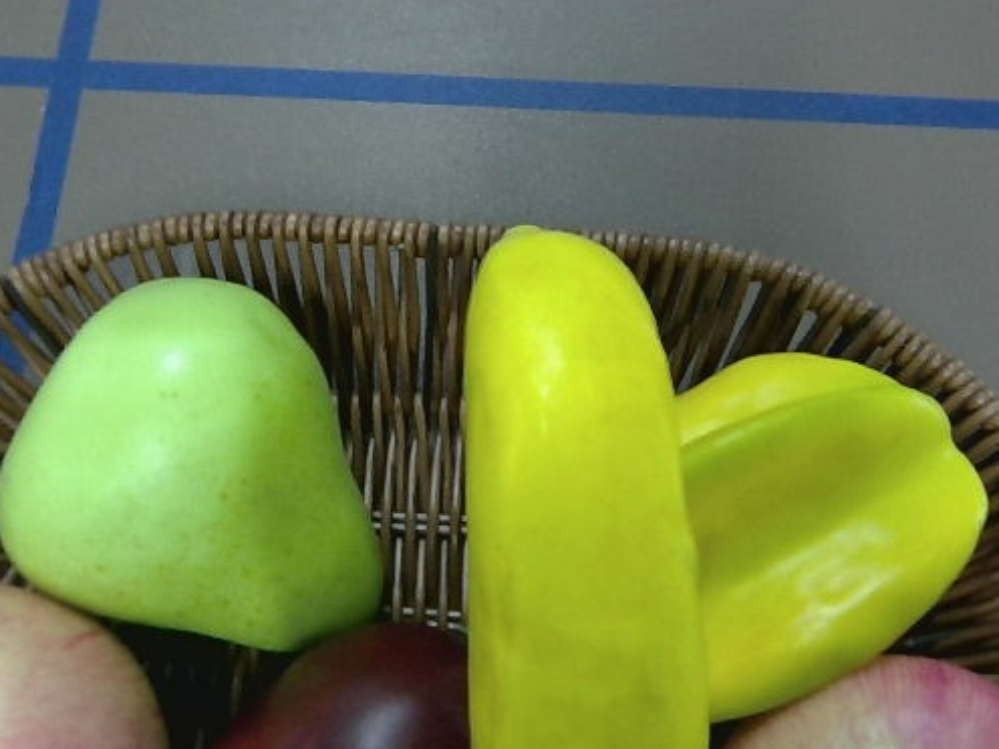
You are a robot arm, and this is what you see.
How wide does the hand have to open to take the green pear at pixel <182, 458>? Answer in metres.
0.069 m.
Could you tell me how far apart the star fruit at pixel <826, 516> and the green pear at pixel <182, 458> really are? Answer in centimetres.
12.1 cm.
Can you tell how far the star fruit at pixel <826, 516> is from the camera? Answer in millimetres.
172 mm.
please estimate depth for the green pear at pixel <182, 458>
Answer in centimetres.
17.6 cm.
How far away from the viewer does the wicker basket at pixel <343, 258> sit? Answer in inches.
9.1 in.
